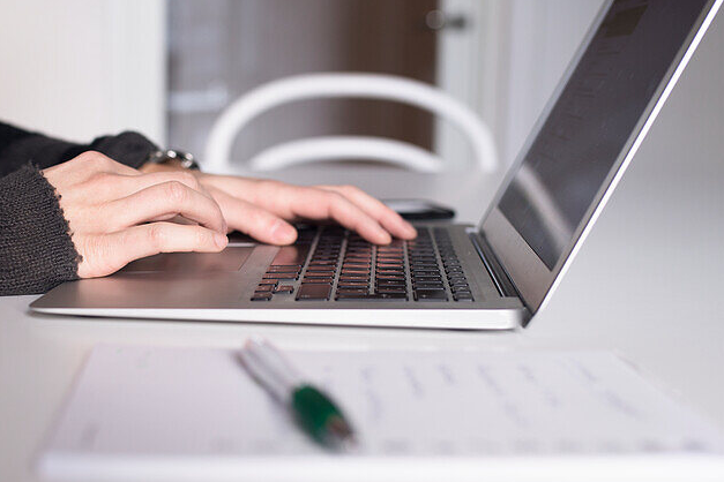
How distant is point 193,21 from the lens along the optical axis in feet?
10.7

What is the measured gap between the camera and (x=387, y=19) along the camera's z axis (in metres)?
3.34

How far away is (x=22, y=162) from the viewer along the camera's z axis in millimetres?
958

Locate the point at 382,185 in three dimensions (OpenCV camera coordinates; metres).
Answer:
(0.02, -0.07, 1.23)

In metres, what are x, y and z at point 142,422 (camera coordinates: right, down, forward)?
(-0.08, 0.06, 0.35)

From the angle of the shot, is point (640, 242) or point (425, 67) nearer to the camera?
point (640, 242)

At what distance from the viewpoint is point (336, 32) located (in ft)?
11.1

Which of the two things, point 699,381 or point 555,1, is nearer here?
point 699,381

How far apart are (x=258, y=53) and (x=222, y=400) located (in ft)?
10.1

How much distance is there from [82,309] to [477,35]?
9.11 ft

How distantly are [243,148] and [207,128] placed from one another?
0.78ft

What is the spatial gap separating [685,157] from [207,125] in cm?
150

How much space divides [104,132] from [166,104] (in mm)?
737

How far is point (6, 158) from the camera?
0.98m

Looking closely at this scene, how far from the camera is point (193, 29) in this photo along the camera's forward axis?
3.28 metres

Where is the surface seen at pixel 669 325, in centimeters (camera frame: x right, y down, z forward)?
(16, 5, 56)

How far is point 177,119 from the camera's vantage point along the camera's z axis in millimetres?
3260

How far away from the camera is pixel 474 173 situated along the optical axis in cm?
143

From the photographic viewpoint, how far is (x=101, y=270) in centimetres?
59

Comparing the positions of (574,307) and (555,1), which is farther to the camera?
(555,1)

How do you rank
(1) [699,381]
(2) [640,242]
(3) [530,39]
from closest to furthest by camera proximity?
(1) [699,381], (2) [640,242], (3) [530,39]

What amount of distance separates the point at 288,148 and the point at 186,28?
163 centimetres

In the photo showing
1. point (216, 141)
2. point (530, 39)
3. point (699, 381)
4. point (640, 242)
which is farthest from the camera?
point (530, 39)
